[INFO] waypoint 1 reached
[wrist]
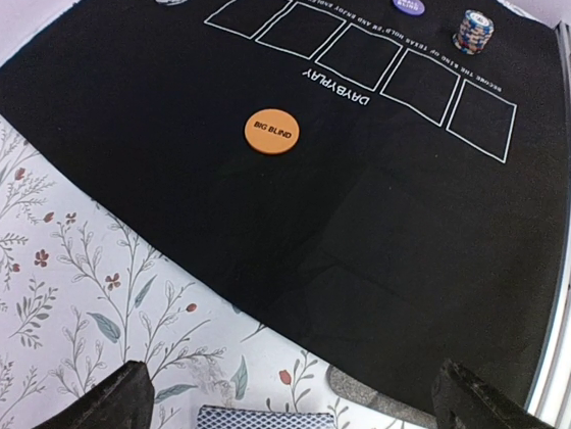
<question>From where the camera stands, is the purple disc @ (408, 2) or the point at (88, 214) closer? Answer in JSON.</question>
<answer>{"answer": "point at (88, 214)"}</answer>
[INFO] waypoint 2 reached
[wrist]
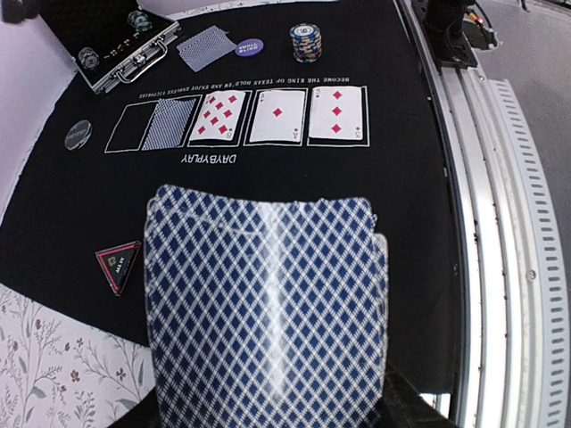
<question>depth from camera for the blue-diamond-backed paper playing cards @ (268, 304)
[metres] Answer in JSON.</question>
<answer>{"answer_m": 0.068}</answer>
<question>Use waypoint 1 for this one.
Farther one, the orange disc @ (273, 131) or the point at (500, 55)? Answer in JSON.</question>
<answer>{"answer": "point at (500, 55)"}</answer>
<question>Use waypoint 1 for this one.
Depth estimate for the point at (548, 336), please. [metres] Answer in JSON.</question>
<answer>{"answer_m": 0.232}</answer>
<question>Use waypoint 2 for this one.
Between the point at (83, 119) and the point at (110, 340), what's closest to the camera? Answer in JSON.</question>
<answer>{"answer": "point at (110, 340)"}</answer>
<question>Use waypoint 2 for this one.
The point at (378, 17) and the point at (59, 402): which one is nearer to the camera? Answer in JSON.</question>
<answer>{"answer": "point at (59, 402)"}</answer>
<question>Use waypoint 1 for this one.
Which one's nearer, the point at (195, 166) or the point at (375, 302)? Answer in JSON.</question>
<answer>{"answer": "point at (375, 302)"}</answer>
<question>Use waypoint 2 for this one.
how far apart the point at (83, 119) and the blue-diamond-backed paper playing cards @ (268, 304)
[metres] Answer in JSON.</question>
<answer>{"answer_m": 0.562}</answer>
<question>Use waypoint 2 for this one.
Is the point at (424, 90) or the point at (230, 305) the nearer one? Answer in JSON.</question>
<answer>{"answer": "point at (230, 305)"}</answer>
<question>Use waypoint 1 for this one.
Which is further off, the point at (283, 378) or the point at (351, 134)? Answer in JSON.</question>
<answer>{"answer": "point at (351, 134)"}</answer>
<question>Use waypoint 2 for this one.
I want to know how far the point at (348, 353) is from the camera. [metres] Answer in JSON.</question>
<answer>{"answer_m": 0.068}</answer>
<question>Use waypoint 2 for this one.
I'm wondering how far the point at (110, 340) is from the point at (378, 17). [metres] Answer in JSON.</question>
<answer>{"answer_m": 0.610}</answer>
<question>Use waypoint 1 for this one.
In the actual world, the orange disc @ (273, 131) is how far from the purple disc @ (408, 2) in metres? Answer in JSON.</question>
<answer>{"answer_m": 0.305}</answer>
